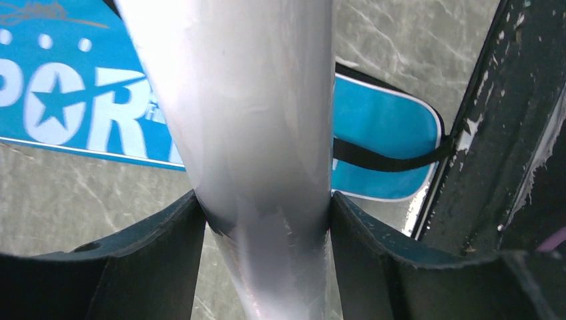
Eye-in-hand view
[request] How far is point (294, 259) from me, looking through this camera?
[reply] I'd say 0.124 meters.
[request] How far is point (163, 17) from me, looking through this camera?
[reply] I'd say 0.068 meters.
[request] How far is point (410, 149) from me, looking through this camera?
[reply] I'd say 0.264 meters.
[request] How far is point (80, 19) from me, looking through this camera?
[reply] I'd say 0.348 meters.
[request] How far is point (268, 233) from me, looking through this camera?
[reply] I'd say 0.111 meters.
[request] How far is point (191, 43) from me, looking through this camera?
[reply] I'd say 0.070 meters.
